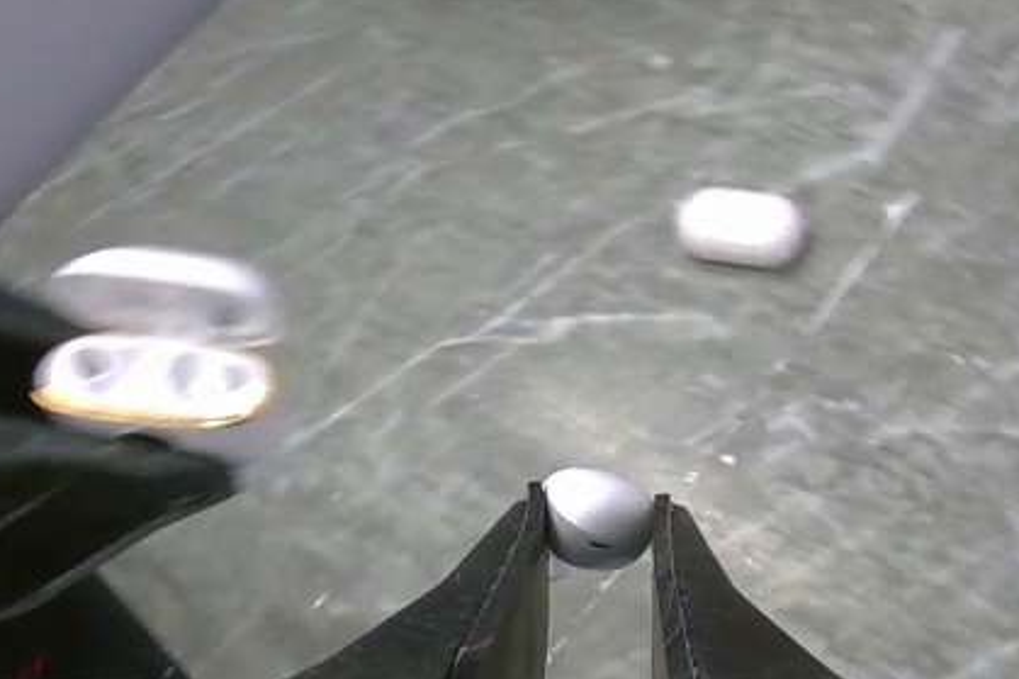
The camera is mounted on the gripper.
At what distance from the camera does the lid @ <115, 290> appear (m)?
The camera sees the lid @ <115, 290> at a depth of 0.224 m.
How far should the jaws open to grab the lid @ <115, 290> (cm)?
Edge to edge, the lid @ <115, 290> spans 2.1 cm.
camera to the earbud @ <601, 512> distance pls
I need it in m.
Seen from the camera, the earbud @ <601, 512> lies at a depth of 0.137 m.
